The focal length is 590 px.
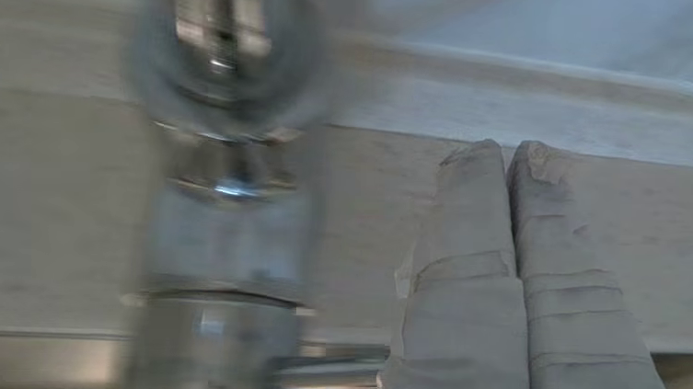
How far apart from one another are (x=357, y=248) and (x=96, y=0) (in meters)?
0.133

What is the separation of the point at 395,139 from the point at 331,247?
55mm

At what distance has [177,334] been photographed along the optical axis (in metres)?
0.173

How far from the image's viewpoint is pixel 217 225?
17.7 centimetres

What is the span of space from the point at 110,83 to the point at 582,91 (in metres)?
0.194

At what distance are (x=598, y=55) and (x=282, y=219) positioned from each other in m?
0.149

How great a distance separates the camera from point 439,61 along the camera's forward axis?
235 millimetres

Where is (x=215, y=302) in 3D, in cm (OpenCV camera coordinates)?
(-3.5, 3.0, 17.1)

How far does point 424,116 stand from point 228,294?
0.121 metres

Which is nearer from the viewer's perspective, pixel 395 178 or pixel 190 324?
pixel 190 324

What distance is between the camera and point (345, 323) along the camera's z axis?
234 millimetres

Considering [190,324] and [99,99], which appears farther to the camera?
[99,99]

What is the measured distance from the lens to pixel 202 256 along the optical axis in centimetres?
17.4

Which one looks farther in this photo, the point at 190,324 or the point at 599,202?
the point at 599,202

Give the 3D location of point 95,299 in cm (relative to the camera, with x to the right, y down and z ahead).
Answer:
(-9.0, 3.8, 23.4)

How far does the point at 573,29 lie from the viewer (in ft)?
0.730

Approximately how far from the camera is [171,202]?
0.594ft

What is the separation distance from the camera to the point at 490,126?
257 millimetres

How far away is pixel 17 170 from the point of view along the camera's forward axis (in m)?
0.248

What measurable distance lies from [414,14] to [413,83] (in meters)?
0.030

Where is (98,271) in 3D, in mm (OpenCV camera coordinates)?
(-90, 29, 237)
